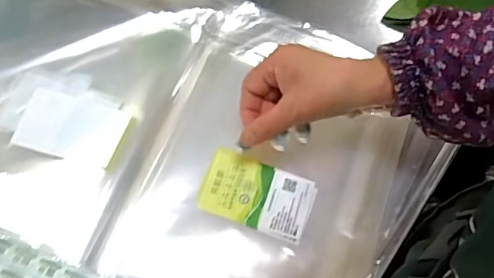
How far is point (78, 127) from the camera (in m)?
0.45
